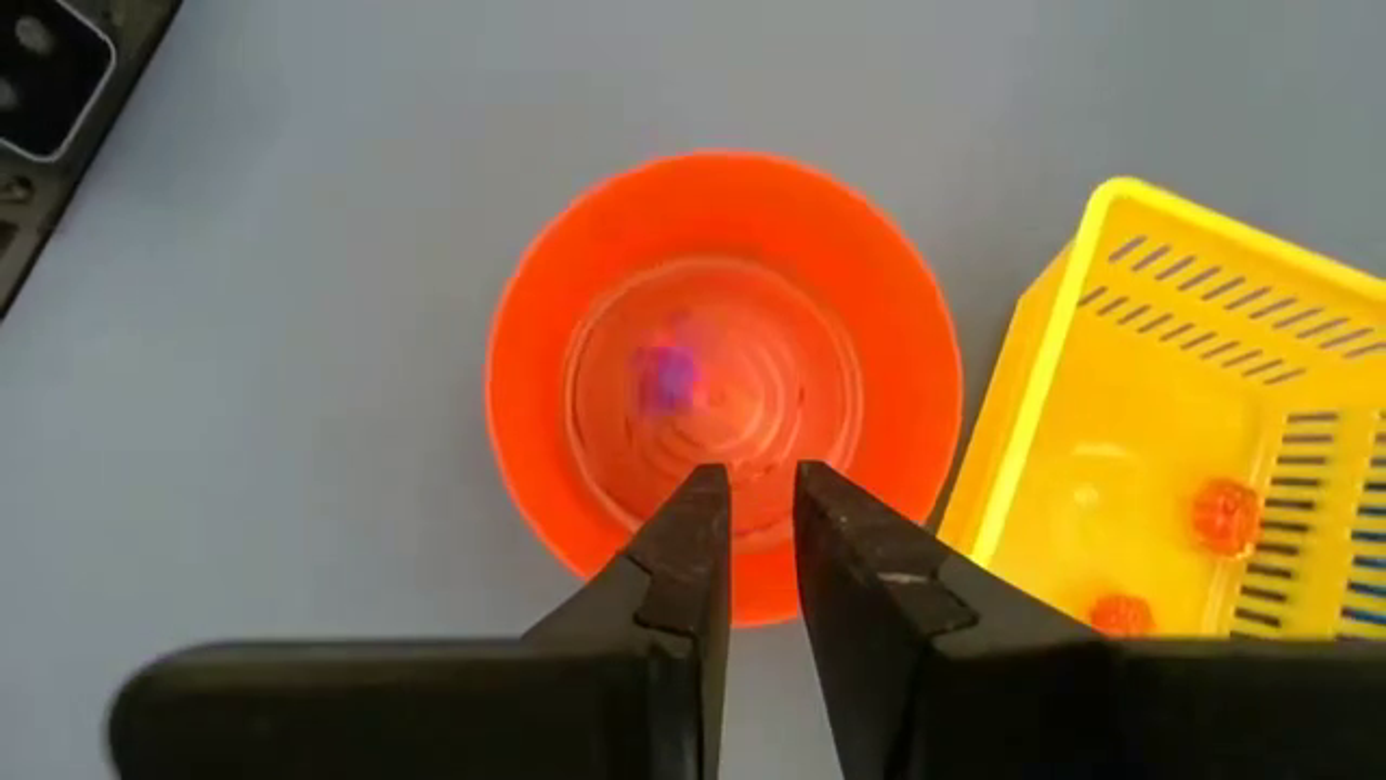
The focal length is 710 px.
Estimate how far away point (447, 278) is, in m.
0.217
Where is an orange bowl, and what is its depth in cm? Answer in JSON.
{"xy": [724, 326], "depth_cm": 21.5}
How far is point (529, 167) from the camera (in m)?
0.224
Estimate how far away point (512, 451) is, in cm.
17.3
